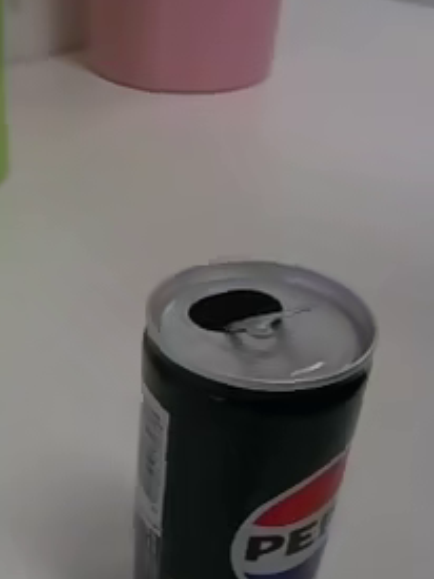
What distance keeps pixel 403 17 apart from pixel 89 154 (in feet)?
1.519

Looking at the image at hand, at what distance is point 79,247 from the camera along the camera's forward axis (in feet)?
1.414

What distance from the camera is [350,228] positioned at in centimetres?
46.9

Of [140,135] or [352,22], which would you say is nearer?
[140,135]

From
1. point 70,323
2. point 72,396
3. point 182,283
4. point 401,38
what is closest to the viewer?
point 182,283

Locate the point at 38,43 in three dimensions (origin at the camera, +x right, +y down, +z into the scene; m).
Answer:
(-0.147, -0.202, 0.699)

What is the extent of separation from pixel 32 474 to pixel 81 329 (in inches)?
3.74

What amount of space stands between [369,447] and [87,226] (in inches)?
8.41

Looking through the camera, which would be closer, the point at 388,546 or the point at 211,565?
the point at 211,565

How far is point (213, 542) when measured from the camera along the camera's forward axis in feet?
0.634

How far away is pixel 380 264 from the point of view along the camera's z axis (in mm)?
434

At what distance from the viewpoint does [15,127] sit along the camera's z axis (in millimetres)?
569

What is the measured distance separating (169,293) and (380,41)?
655mm

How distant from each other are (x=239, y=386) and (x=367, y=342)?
3.2cm

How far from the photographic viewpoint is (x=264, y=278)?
8.25 inches

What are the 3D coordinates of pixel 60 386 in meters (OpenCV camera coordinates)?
(-0.063, 0.039, 0.328)

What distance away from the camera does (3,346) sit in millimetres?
351

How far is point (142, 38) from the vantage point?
2.084ft

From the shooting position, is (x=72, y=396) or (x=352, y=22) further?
(x=352, y=22)

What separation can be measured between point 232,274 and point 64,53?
56.6cm

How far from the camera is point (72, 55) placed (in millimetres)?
717

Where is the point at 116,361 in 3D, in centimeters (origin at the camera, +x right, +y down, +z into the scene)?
(-4.2, 3.0, 34.7)

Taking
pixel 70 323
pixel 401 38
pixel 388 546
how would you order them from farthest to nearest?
pixel 401 38, pixel 70 323, pixel 388 546
